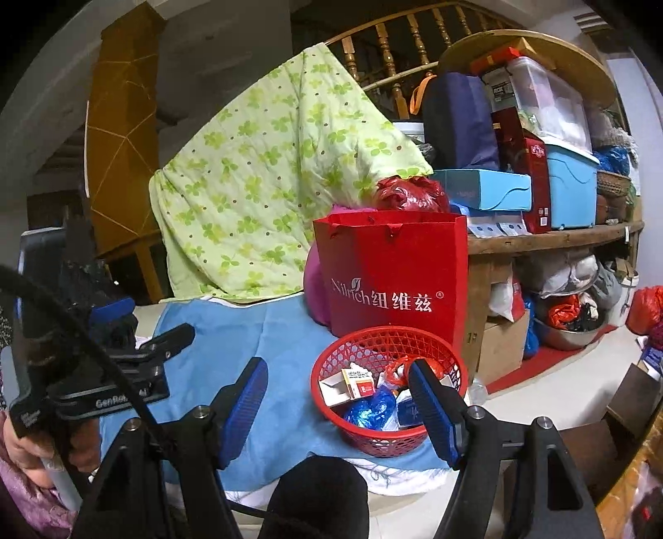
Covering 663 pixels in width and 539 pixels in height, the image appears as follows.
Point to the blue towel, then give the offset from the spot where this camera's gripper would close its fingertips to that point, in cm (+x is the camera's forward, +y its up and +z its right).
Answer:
[281, 331], offset (64.8, -8.7, -16.8)

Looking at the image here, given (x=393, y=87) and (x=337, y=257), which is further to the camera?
(x=393, y=87)

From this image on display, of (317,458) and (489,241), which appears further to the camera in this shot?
(489,241)

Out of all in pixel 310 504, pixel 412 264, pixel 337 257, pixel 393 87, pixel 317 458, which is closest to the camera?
pixel 310 504

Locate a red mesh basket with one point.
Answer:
[331, 360]

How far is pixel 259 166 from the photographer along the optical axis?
1.17 metres

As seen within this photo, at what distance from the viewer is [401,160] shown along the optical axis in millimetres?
741

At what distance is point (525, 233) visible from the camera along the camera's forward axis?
606 millimetres

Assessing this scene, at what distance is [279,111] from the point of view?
3.578 feet

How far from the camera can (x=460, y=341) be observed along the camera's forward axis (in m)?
0.52

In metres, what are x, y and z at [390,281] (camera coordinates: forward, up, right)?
(0.473, 0.020, 0.103)

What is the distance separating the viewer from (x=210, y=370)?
638 millimetres

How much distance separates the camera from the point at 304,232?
1.25 m

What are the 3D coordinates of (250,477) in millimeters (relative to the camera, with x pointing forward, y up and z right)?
(337, -322, -148)

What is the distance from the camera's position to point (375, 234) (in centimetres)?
44.0

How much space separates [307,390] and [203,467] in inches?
18.93

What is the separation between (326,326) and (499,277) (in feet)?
1.88

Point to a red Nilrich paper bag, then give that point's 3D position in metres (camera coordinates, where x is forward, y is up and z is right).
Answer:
(393, 273), at (0.461, 0.034, 0.107)

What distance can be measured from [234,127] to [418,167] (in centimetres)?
103.4

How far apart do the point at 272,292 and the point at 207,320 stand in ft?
1.11
